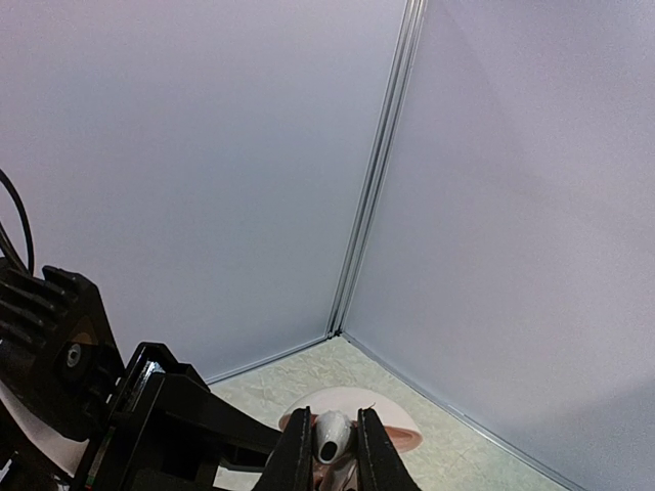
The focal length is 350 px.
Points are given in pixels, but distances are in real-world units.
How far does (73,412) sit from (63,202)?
0.416 m

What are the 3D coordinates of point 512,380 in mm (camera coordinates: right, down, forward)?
(371, 275, 604)

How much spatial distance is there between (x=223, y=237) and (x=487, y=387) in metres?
0.606

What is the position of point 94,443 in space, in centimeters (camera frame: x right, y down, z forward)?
(-9.5, 8.1, 10.3)

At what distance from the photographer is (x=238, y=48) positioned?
0.456m

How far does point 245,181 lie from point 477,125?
17.69 inches

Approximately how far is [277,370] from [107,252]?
43.1 cm

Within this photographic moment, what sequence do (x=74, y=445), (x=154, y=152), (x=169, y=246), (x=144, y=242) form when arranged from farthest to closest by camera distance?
(x=169, y=246) > (x=144, y=242) > (x=154, y=152) > (x=74, y=445)

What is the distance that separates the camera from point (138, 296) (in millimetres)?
500

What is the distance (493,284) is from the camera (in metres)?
0.625

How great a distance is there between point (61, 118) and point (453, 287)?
0.733 m

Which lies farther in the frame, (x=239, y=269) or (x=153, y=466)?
(x=239, y=269)

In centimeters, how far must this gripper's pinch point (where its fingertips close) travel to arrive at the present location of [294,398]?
60.7

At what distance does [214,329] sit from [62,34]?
1.844ft

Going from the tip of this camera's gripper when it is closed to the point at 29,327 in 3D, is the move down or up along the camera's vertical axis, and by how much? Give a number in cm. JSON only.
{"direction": "up", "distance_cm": 3.3}

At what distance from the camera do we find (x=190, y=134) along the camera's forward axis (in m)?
0.467

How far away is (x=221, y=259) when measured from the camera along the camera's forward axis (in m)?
0.595

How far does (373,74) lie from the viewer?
670mm

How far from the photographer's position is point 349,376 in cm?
74.0

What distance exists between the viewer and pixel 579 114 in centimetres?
46.7

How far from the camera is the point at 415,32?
2.172ft

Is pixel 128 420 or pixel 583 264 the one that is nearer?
pixel 128 420

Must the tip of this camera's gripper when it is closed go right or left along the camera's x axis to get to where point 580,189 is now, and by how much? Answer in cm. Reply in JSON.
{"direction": "right", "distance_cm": 43.2}

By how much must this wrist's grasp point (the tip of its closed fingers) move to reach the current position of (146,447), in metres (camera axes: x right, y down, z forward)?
(-0.073, 0.028, 0.016)

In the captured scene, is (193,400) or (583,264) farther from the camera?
(583,264)

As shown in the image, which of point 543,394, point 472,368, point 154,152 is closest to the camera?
point 154,152

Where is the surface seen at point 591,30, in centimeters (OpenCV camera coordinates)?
(46.3, -37.9, 41.3)
